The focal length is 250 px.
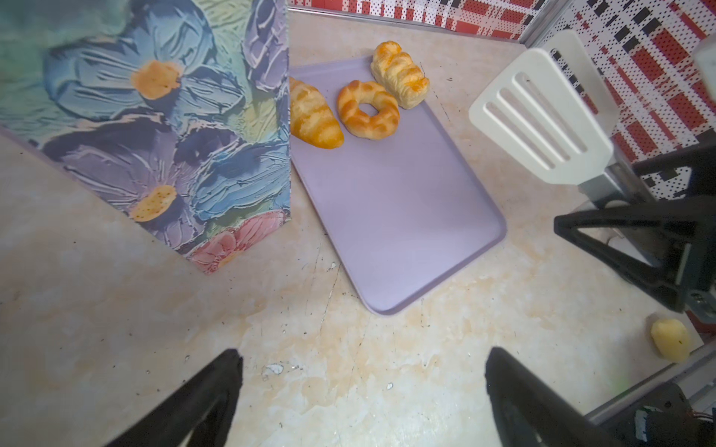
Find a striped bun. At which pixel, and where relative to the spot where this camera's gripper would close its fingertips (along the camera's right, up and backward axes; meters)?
(313, 116), offset (-0.066, 0.183, -0.246)

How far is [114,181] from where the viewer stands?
120mm

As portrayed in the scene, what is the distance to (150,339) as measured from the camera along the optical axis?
24.1 centimetres

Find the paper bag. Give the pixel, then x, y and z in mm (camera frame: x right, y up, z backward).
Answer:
(155, 116), at (-93, 44, -113)

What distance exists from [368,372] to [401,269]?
0.120 metres

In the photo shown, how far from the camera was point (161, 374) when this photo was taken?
23.4 centimetres

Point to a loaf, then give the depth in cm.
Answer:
(401, 75), 41.0 cm

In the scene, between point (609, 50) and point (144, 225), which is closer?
point (144, 225)

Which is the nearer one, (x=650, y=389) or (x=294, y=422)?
(x=294, y=422)

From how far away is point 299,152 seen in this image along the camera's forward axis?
0.356 meters

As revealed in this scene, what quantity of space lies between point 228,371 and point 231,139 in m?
0.120

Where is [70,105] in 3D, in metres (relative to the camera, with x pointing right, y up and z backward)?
(-0.103, 0.038, -0.088)

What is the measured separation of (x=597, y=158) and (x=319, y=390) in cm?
29.7

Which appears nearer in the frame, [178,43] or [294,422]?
[178,43]

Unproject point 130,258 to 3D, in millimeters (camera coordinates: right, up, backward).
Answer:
(-242, -37, -261)

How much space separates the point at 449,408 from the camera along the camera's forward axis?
0.945 feet

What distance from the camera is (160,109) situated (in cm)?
11.2

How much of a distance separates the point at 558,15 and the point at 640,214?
0.756 m

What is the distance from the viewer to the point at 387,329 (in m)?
0.302

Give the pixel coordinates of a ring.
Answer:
[368,110]

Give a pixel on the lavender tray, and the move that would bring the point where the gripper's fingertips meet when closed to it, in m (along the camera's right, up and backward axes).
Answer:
[387, 212], offset (0.035, 0.061, -0.264)

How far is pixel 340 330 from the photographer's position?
11.36 inches
